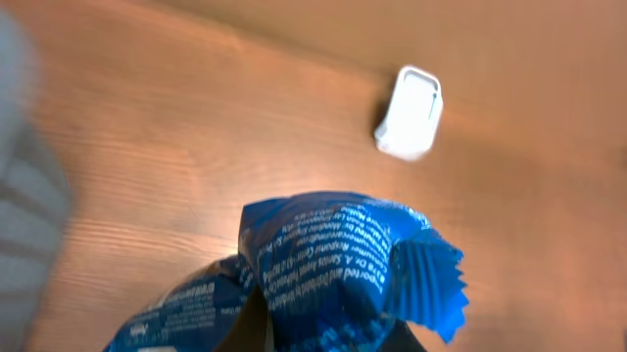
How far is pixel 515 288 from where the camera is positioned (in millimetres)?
607

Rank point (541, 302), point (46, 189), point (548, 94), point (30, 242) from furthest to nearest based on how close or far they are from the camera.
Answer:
point (548, 94), point (541, 302), point (46, 189), point (30, 242)

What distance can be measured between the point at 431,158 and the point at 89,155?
57.9cm

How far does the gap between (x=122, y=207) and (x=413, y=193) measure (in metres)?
0.48

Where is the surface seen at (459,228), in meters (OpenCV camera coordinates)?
(0.278, 0.098, 0.607)

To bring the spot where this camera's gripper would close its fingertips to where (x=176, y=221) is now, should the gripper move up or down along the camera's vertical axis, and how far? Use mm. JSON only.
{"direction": "down", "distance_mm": 29}

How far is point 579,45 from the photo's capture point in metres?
0.56

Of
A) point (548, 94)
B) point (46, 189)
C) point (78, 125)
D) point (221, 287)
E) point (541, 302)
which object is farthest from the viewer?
point (548, 94)

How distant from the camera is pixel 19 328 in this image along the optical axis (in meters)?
0.35

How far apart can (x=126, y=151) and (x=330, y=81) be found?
369 mm

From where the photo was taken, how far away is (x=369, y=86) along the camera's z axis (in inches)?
25.19

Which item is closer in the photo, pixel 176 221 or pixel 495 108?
pixel 176 221

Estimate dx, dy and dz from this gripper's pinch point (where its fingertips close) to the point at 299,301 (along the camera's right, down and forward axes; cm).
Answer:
(-0.2, -0.6, -2.6)

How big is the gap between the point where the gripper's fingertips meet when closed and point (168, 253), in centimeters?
39.3

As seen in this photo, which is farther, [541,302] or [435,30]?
[541,302]

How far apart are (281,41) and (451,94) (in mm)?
391

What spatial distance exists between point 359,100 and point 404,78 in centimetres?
9.7

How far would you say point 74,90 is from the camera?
45.2 centimetres

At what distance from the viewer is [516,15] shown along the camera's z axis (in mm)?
515

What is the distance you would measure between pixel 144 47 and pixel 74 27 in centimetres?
9.8

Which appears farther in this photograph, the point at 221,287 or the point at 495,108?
the point at 495,108

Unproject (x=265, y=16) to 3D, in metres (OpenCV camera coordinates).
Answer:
(-0.087, -0.289, 0.567)

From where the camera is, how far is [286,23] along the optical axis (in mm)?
578

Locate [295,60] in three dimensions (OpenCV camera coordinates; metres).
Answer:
(-0.036, -0.220, 0.599)

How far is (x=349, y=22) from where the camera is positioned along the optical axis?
22.09 inches

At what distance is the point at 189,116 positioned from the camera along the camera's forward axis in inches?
19.57

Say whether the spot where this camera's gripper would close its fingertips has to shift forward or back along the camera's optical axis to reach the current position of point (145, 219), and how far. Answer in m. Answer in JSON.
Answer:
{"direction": "forward", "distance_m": 0.337}
